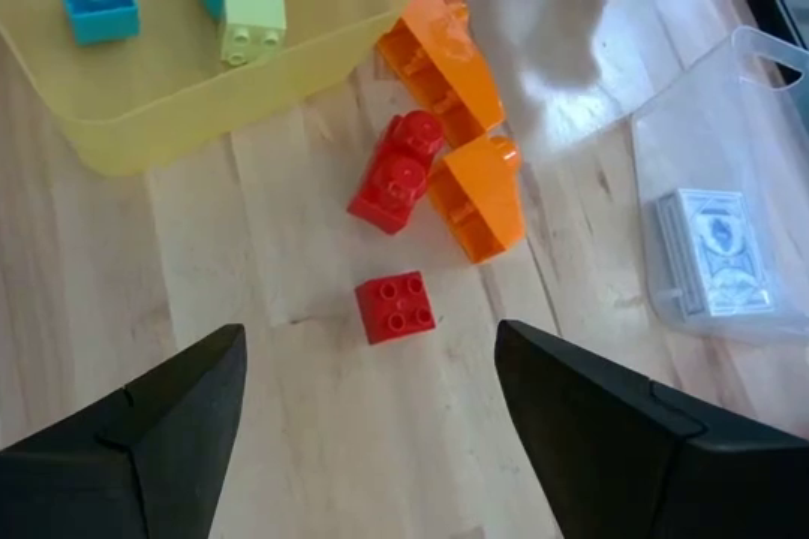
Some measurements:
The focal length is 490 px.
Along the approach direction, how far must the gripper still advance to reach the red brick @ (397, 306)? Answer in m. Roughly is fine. It's 0.13 meters.
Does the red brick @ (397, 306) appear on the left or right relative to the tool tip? I'm going with right.
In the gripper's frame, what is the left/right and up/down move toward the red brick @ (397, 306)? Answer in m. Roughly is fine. You'd move 0.02 meters right and 0.05 meters down.
